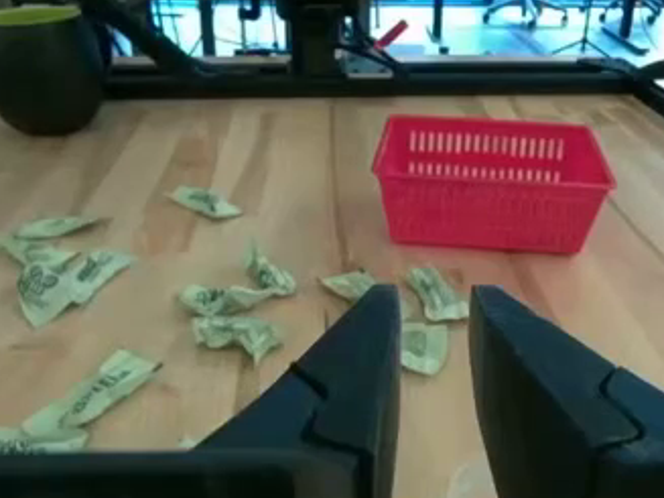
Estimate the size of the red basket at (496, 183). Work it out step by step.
True size ≈ 14.3 cm
Edge pixels: (375, 176), (610, 191)
Apparent size = √((610 − 375)² + (191 − 176)²) = 235 px
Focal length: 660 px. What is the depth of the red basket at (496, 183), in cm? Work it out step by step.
Distance from the camera = focal length × true size / apparent size = 660 × 14.3 / 235 = 40.2 cm
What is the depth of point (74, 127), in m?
0.618
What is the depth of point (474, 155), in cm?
50.8
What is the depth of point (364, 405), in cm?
6.7
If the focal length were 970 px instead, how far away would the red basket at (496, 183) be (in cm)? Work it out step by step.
Distance from the camera = focal length × true size / apparent size = 970 × 14.3 / 235 = 59.0 cm
